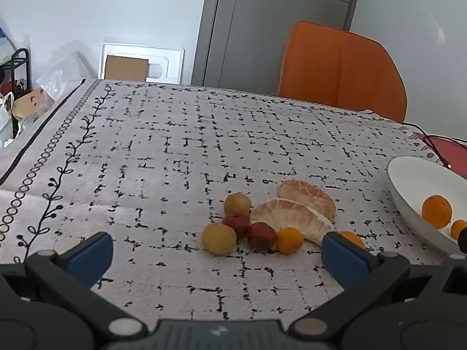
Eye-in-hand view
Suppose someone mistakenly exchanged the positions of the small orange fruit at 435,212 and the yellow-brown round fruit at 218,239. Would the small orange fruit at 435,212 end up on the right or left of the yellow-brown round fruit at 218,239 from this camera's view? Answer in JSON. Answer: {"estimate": "left"}
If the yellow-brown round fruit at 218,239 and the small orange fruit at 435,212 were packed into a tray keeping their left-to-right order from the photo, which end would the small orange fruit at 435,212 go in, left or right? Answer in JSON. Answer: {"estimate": "right"}
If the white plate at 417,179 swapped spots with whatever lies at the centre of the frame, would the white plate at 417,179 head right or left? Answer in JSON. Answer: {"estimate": "left"}
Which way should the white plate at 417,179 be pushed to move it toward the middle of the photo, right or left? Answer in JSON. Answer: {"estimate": "left"}
